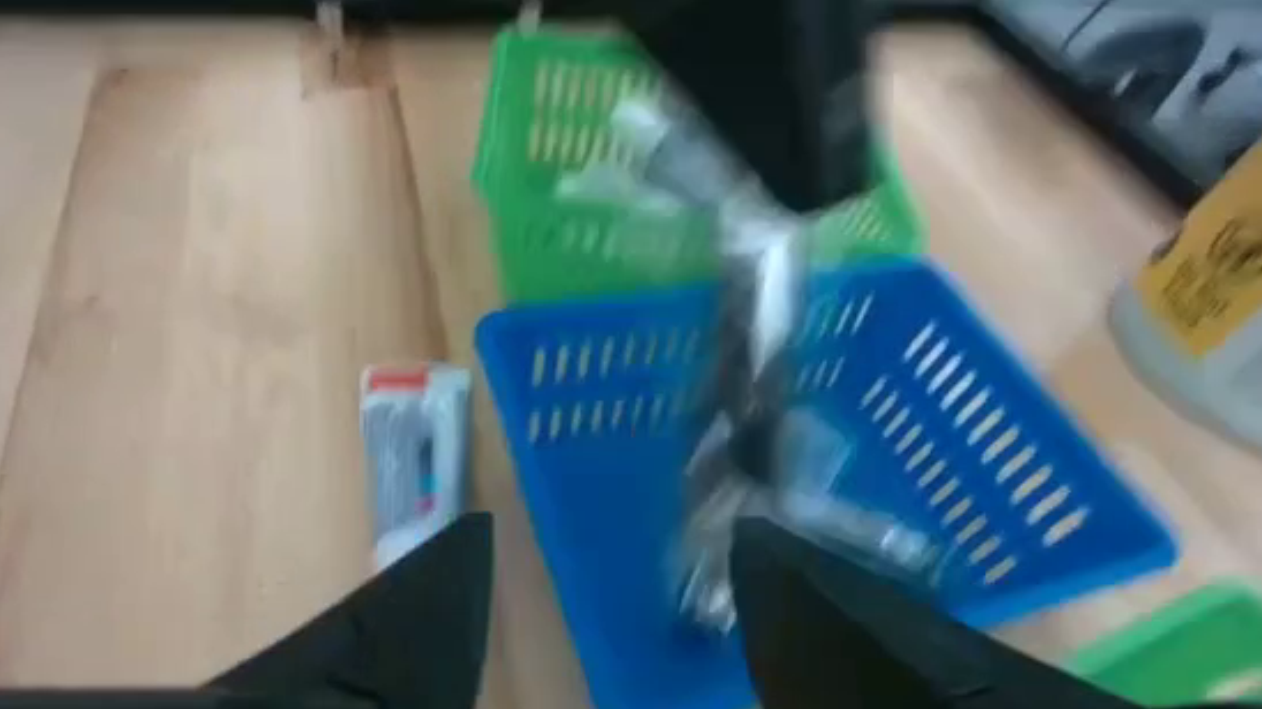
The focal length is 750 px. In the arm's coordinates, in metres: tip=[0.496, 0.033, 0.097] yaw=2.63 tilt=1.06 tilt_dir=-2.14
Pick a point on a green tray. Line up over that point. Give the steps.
Green tray: at (579, 247)
Where the gripper would land: (584, 671)
Offset right in the image ≈ 0.003 m
Offset up in the image ≈ 0.152 m
Image right, in the arm's axes = (cos(yaw), sin(yaw)) = (cos(2.63), sin(2.63)) = (-0.872, 0.490)
Image up, in the arm's axes = (-sin(yaw), cos(yaw)) = (-0.490, -0.872)
Move = offset right × image right + offset up × image up = 0.003 × (-0.872, 0.490) + 0.152 × (-0.490, -0.872) = (-0.077, -0.131) m
Target = tip + move = (0.496, 0.033) + (-0.077, -0.131) = (0.419, -0.098) m
Length of the move = √((-0.077)² + (-0.131)²) = 0.152 m
Lined up to begin with (within 0.02 m)? 0.152 ≥ 0.02, so no
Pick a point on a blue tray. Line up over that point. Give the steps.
Blue tray: at (972, 459)
Where the gripper would land: (584, 671)
Offset right in the image ≈ 0.126 m
Offset up in the image ≈ 0.081 m
Image right, in the arm's axes = (cos(yaw), sin(yaw)) = (cos(2.63), sin(2.63)) = (-0.872, 0.490)
Image up, in the arm's axes = (-sin(yaw), cos(yaw)) = (-0.490, -0.872)
Move = offset right × image right + offset up × image up = 0.126 × (-0.872, 0.490) + 0.081 × (-0.490, -0.872) = (-0.150, -0.009) m
Target = tip + move = (0.496, 0.033) + (-0.150, -0.009) = (0.346, 0.024) m
Length of the move = √((-0.150)² + (-0.009)²) = 0.150 m
Lined up to begin with (within 0.02 m)? 0.150 ≥ 0.02, so no
